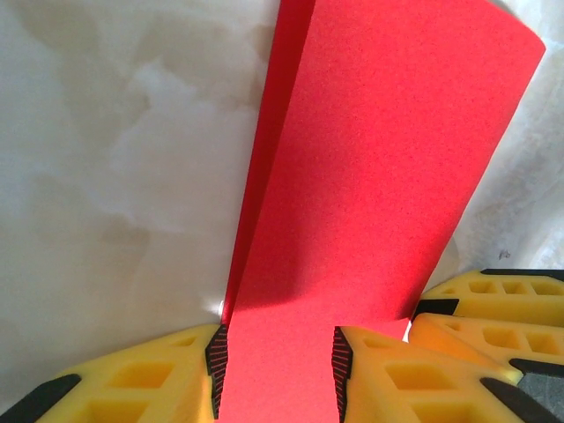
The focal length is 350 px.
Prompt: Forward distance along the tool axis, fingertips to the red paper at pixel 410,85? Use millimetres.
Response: Approximately 29 millimetres.

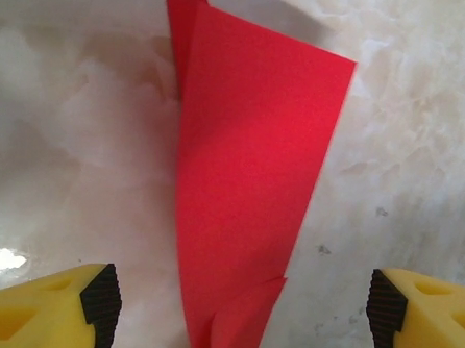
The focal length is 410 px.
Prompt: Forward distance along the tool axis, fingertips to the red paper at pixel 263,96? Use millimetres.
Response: Approximately 75 millimetres.

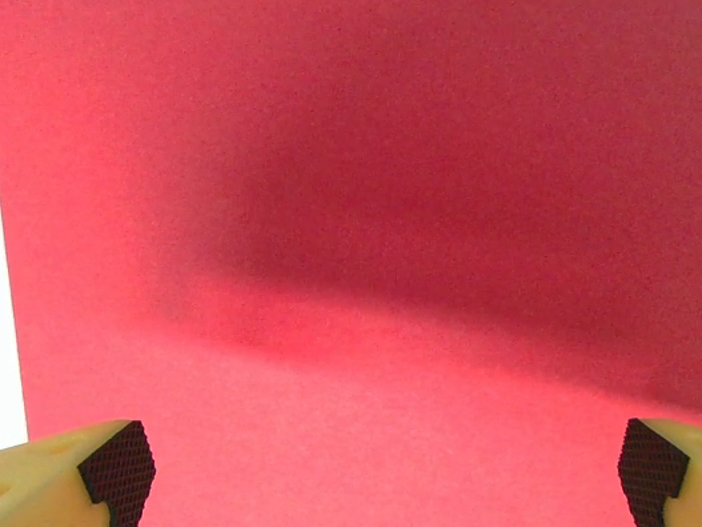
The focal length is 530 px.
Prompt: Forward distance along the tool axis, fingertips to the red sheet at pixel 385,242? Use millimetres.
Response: Approximately 29 millimetres.

